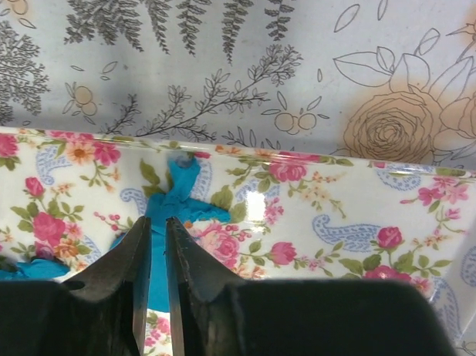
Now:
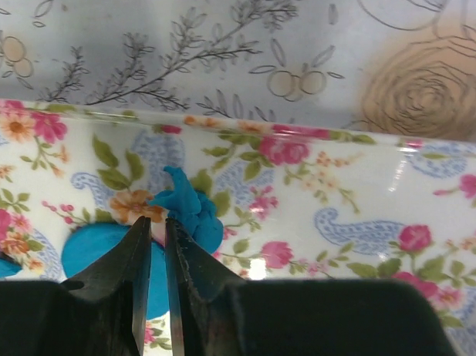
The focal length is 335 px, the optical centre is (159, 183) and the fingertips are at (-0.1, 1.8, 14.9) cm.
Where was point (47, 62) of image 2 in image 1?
[108, 105]
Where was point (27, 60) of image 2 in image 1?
[93, 103]
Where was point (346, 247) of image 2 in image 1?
[337, 246]
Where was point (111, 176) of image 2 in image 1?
[153, 191]
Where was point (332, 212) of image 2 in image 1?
[325, 217]
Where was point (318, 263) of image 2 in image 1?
[316, 259]
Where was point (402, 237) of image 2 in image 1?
[379, 237]
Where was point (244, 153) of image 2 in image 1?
[258, 173]
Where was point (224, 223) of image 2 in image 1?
[242, 228]
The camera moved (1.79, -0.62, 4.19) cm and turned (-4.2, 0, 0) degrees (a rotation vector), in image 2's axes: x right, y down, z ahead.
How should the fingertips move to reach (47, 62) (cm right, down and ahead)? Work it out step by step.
In image 1: (108, 105)
Lens distortion: small
Without the rotation = (108, 105) rotated by (4.2, 0, 0) degrees = (107, 79)
Disparity in x = 107 - 47 = 60 px
Pixels from centre = 107 - 159 = -52 px
Depth = (focal length × move right - pixels from centre × move ahead) / disparity = (335 × 1.79 - (-52) × 4.19) / 60 = (599.65 - (-217.88)) / 60 = 817.53 / 60 = 13.6 cm
Right of the camera = (x - centre x) × depth / focal length = (47 - 159) × 13.6 / 335 = -4.5 cm
Down from the camera = (y - centre y) × depth / focal length = (62 - 183) × 13.6 / 335 = -4.9 cm
From the fingertips = (right, down, depth) - fingertips = (-4.5, -4.9, 13.6) - (-0.1, 1.8, 14.9) = (-4.4, -6.7, -1.3) cm
Would closing now pinch that exact spot? no
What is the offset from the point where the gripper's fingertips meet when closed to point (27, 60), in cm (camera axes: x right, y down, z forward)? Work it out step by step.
In image 1: (93, 103)
Lens distortion: small
Without the rotation = (93, 103) rotated by (4.2, 0, 0) degrees = (92, 77)
Disparity in x = 92 - 27 = 65 px
Pixels from centre = 92 - 159 = -67 px
Depth = (focal length × move right - pixels from centre × move ahead) / disparity = (335 × 1.79 - (-67) × 4.19) / 65 = (599.65 - (-280.73)) / 65 = 880.38 / 65 = 13.5 cm
Right of the camera = (x - centre x) × depth / focal length = (27 - 159) × 13.5 / 335 = -5.3 cm
Down from the camera = (y - centre y) × depth / focal length = (60 - 183) × 13.5 / 335 = -5.0 cm
From the fingertips = (right, down, depth) - fingertips = (-5.3, -5.0, 13.5) - (-0.1, 1.8, 14.9) = (-5.2, -6.8, -1.4) cm
Would closing now pinch that exact spot? no
